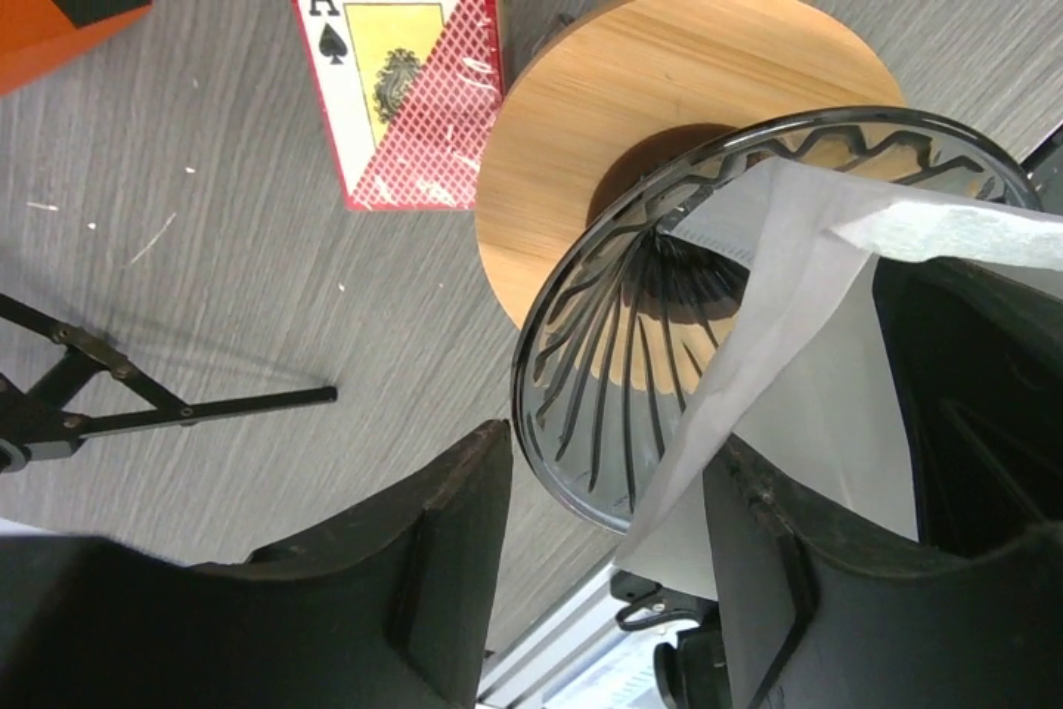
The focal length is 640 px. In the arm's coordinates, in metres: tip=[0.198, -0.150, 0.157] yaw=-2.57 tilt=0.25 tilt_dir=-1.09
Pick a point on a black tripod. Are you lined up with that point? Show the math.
Black tripod: at (39, 432)
Going straight down, the gripper lands at: (604, 434)
Offset right in the picture ~ -0.228 m
Offset up in the picture ~ -0.071 m
Picture right, in the arm's axes = (cos(yaw), sin(yaw)) = (cos(-2.57), sin(-2.57)) = (-0.841, -0.541)
Picture up, in the arm's axes = (-sin(yaw), cos(yaw)) = (0.541, -0.841)
Move = offset right * picture right + offset up * picture up = -0.228 * (-0.841, -0.541) + (-0.071) * (0.541, -0.841) = (0.153, 0.183) m
New position = tip + move = (0.198, -0.150) + (0.153, 0.183) = (0.351, 0.033) m
Length of the move = sqrt(0.153**2 + 0.183**2) = 0.239 m
Lined up (within 0.02 m)? 0.239 >= 0.02, so no
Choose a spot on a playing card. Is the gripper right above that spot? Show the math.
Playing card: at (405, 55)
Going straight down, the gripper lands at: (604, 434)
Offset right in the picture ~ -0.065 m
Offset up in the picture ~ 0.060 m
Picture right, in the arm's axes = (cos(yaw), sin(yaw)) = (cos(-2.57), sin(-2.57)) = (-0.841, -0.541)
Picture up, in the arm's axes = (-sin(yaw), cos(yaw)) = (0.541, -0.841)
Move = offset right * picture right + offset up * picture up = -0.065 * (-0.841, -0.541) + 0.060 * (0.541, -0.841) = (0.087, -0.015) m
New position = tip + move = (0.198, -0.150) + (0.087, -0.015) = (0.285, -0.165) m
Length of the move = sqrt(0.087**2 + (-0.015)**2) = 0.088 m
Lined up (within 0.02 m)? 0.088 >= 0.02, so no
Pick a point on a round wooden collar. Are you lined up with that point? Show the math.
Round wooden collar: at (665, 73)
Going straight down, the gripper lands at: (604, 434)
Offset right in the picture ~ 0.016 m
Offset up in the picture ~ 0.068 m
Picture right, in the arm's axes = (cos(yaw), sin(yaw)) = (cos(-2.57), sin(-2.57)) = (-0.841, -0.541)
Picture up, in the arm's axes = (-sin(yaw), cos(yaw)) = (0.541, -0.841)
Move = offset right * picture right + offset up * picture up = 0.016 * (-0.841, -0.541) + 0.068 * (0.541, -0.841) = (0.023, -0.066) m
New position = tip + move = (0.198, -0.150) + (0.023, -0.066) = (0.221, -0.216) m
Length of the move = sqrt(0.023**2 + (-0.066)**2) = 0.070 m
Lined up (within 0.02 m)? 0.070 >= 0.02, so no
